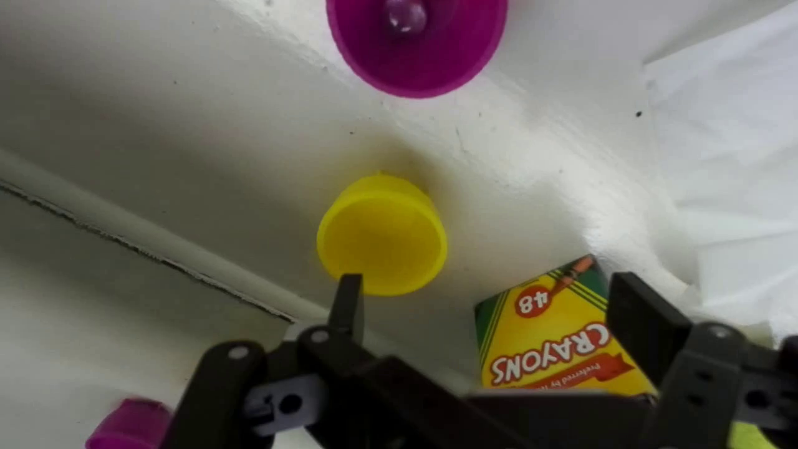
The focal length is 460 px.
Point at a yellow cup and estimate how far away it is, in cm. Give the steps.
Location: (381, 237)
Edges: (329, 209), (442, 264)
Apparent span = √((442 − 329)² + (264 − 209)²) = 126 px
True span ≈ 5.5 cm
Distance = focal length × true span ÷ apparent span = 460 × 5.5 ÷ 126 = 20.1 cm
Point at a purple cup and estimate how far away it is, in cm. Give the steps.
Location: (416, 63)
Edges: (338, 49), (495, 49)
Apparent span = 495 − 338 = 157 px
True span ≈ 5.2 cm
Distance = focal length × true span ÷ apparent span = 460 × 5.2 ÷ 157 = 15.2 cm
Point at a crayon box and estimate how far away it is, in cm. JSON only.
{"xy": [550, 348], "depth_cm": 21.7}
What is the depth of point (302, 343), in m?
0.11
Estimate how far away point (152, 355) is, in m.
0.31
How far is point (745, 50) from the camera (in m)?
0.18
